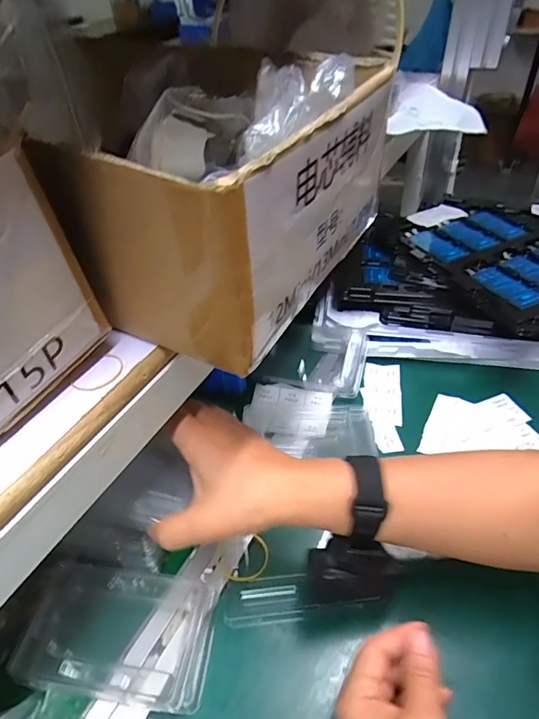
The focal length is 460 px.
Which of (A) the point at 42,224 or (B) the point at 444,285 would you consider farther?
(B) the point at 444,285

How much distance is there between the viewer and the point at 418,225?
675 mm

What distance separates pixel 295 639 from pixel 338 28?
1.882 ft

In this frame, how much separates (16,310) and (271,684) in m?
0.321

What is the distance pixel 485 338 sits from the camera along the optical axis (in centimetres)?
56.6

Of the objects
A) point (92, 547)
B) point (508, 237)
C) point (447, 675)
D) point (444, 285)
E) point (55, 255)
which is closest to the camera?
point (55, 255)

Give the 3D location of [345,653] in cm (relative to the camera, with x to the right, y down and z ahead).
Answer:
(5.9, 22.8, 35.4)

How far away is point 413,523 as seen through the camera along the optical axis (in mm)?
316

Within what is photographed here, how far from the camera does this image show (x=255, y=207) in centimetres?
20.7

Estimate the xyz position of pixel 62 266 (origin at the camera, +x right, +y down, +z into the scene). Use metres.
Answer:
(-0.103, -0.046, 0.227)

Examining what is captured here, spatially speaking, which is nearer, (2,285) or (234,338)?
(2,285)

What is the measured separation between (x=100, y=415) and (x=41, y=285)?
7.6cm

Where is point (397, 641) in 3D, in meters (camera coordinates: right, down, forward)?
(0.087, 0.191, 0.308)

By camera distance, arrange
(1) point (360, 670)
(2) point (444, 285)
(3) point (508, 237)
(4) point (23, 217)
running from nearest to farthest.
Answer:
(4) point (23, 217)
(1) point (360, 670)
(2) point (444, 285)
(3) point (508, 237)

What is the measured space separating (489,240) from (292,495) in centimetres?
51.3

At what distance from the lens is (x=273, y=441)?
0.514 metres

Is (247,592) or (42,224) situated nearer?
(42,224)

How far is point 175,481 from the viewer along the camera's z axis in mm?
393

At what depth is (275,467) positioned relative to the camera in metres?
0.321

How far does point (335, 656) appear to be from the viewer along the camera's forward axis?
13.89 inches

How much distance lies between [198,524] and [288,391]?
26.4 cm

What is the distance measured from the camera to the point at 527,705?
1.066 feet

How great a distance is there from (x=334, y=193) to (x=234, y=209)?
109 mm
